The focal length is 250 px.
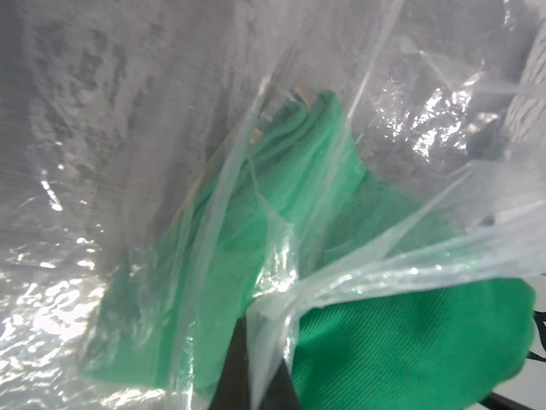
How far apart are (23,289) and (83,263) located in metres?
0.027

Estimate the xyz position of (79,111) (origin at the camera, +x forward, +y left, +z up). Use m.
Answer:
(0.108, 0.093, 0.042)

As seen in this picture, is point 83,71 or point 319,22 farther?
point 319,22

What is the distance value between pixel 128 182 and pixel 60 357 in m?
0.096

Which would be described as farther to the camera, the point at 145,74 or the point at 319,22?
the point at 319,22

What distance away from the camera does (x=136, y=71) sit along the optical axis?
0.119m

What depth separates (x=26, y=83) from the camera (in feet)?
0.311

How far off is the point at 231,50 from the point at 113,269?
5.43 inches

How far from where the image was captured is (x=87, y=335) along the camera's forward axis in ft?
0.429

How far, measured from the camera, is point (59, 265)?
0.116 meters

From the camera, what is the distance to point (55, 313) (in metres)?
0.120

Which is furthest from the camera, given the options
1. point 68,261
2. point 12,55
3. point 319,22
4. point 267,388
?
point 319,22

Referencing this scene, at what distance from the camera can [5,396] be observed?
114mm

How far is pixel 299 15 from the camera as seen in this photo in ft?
0.550

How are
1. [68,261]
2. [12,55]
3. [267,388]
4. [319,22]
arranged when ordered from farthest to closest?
[319,22] > [68,261] > [12,55] > [267,388]

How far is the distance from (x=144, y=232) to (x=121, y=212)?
0.056 ft

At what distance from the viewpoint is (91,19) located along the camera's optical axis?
10.3cm

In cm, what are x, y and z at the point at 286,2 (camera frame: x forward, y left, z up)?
(16.0, -0.8, 12.3)

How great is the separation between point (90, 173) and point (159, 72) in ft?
0.200

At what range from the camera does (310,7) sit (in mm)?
172

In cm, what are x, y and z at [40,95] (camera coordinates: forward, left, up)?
(9.8, 10.4, 4.6)

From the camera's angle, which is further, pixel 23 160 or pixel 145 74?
pixel 145 74

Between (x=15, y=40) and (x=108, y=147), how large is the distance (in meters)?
0.052
